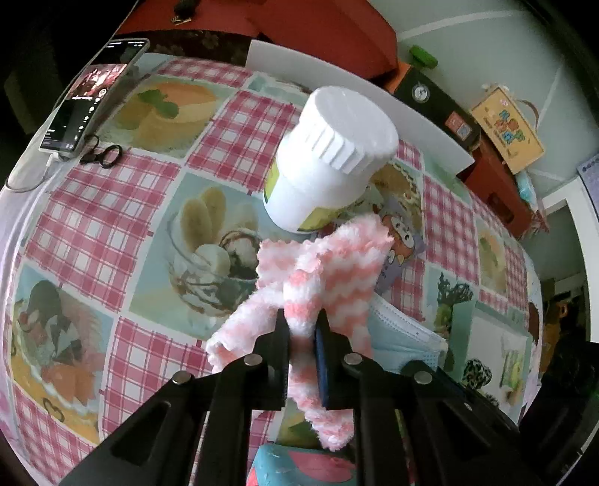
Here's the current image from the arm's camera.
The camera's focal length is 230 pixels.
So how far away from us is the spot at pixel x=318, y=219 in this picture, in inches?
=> roughly 6 in
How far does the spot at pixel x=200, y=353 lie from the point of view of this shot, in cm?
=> roughly 13 cm
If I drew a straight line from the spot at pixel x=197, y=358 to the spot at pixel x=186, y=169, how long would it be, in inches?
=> roughly 6 in
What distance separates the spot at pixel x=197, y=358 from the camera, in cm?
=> roughly 13 cm
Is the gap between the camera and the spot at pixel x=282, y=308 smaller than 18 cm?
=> yes
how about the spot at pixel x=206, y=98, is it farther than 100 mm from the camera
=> yes
